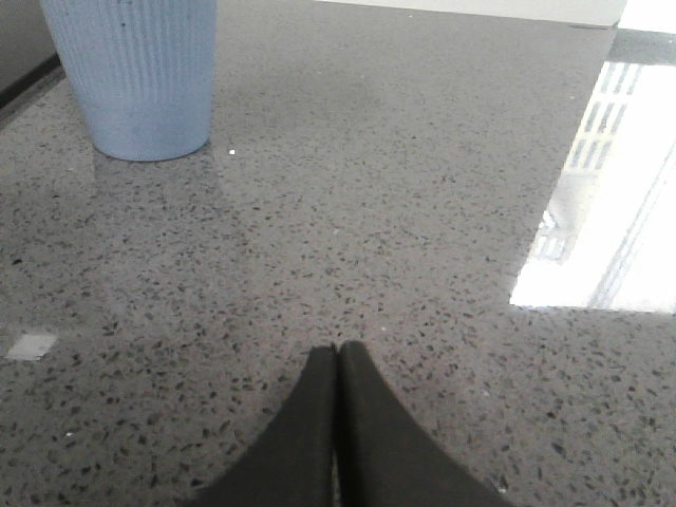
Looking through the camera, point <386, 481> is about 0.066 meters away.
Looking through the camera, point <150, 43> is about 0.209 meters away.
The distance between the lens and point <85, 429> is 0.136 meters.
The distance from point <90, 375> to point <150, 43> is 0.132 meters.
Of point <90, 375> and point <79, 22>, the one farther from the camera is point <79, 22>.
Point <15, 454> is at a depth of 0.129 meters.
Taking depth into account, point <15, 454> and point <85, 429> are 0.016 meters apart.
